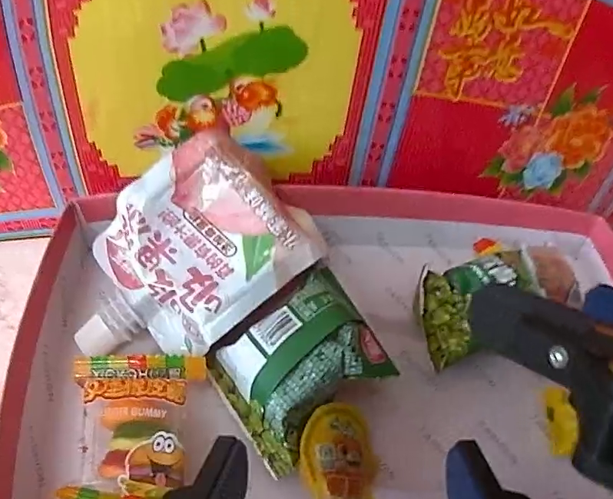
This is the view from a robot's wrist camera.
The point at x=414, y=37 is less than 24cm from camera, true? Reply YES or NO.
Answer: YES
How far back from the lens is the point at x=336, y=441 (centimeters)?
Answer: Around 14.2cm
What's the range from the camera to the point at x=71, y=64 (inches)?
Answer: Around 6.5in
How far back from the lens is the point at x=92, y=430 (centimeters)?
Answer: Around 13.8cm
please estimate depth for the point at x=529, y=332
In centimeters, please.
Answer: Around 10.6cm
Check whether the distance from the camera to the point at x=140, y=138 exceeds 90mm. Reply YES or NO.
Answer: YES
